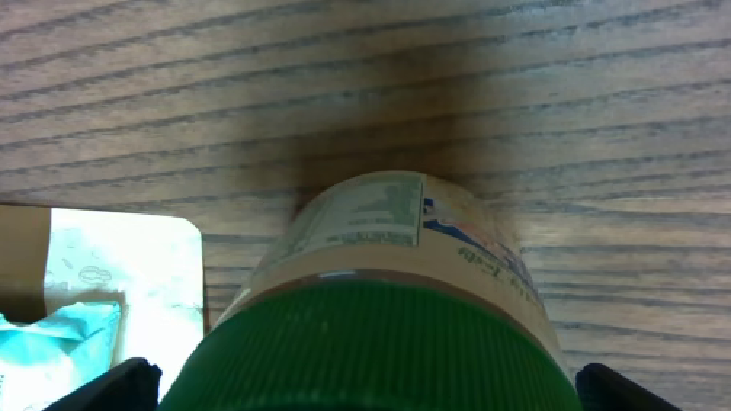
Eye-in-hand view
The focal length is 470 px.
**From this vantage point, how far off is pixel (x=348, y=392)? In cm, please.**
5.3 centimetres

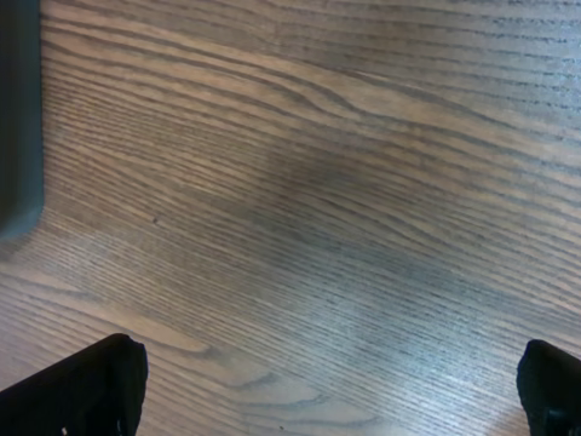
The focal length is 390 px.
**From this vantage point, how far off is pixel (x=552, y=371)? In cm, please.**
7.7 centimetres

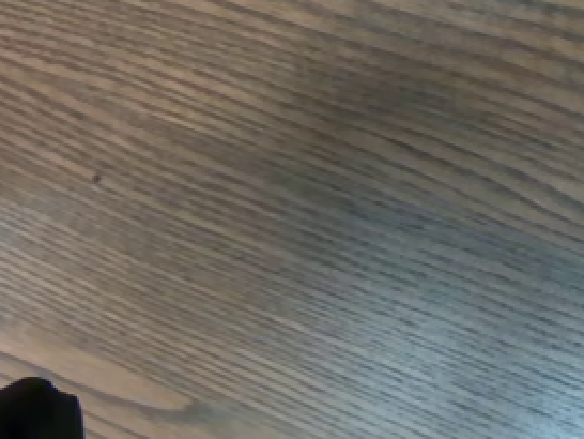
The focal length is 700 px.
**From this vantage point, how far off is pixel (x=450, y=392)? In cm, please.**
19.9 centimetres

